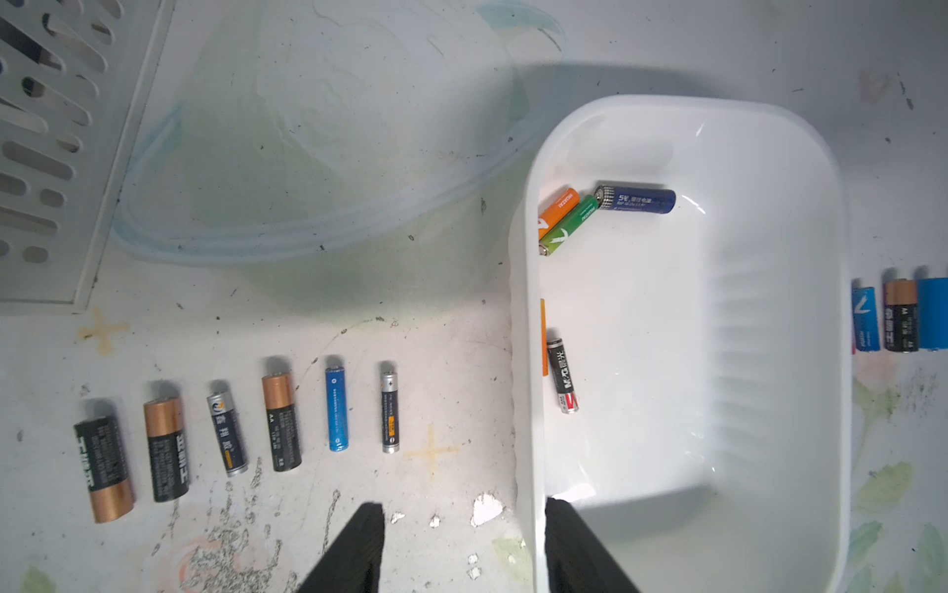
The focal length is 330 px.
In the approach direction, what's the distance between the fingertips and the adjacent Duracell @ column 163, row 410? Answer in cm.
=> 6.7 cm along the approach axis.
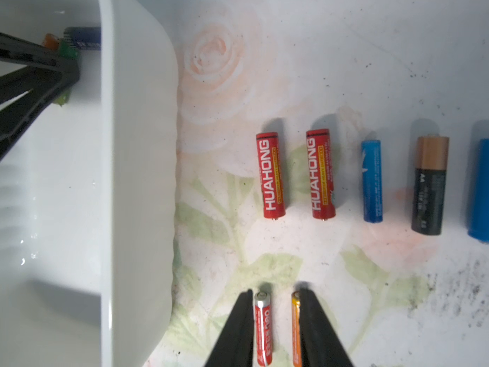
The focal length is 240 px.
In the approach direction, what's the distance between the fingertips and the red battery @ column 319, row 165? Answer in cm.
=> 5.4 cm along the approach axis.
